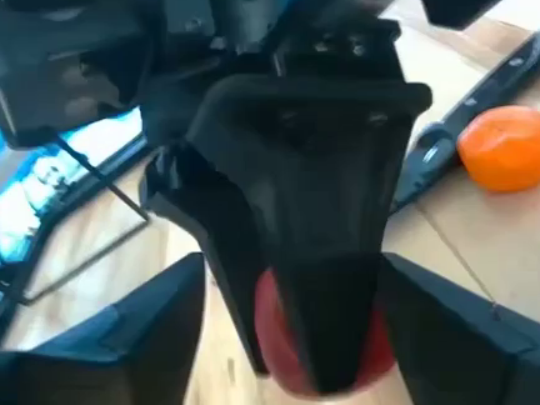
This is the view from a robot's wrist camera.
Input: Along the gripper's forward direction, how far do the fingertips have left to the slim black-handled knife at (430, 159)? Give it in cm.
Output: 13.0
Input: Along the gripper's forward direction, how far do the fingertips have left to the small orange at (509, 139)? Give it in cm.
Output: 9.2
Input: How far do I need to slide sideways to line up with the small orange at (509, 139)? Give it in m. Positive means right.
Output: 0.107
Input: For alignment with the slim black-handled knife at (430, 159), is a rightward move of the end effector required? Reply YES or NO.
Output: YES.
